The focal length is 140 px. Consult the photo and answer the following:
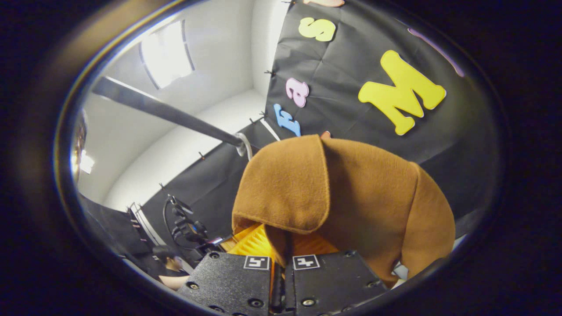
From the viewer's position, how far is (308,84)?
28.40 inches

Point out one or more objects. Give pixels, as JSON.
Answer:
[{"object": "rail", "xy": [162, 111]}]

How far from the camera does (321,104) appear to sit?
2.373 feet

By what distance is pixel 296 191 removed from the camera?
0.088 meters

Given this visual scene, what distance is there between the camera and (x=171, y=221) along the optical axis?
3.106 feet

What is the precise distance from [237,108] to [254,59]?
1.009 m

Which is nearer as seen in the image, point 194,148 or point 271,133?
point 271,133

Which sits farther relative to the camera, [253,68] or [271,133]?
[253,68]

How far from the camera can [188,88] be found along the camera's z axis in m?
1.479

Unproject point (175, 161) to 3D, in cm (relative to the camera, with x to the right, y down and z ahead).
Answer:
(-167.0, -0.1, 175.0)

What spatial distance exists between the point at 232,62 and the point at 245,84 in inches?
23.18

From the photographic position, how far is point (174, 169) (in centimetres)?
170.9

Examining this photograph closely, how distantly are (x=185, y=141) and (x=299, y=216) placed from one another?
243.0 centimetres

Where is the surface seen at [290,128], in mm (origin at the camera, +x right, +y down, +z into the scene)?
(67, -300, 1116)

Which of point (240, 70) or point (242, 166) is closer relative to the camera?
point (242, 166)

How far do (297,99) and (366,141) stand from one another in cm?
55.9

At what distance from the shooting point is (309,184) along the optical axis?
8.7 cm

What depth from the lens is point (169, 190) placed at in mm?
1122
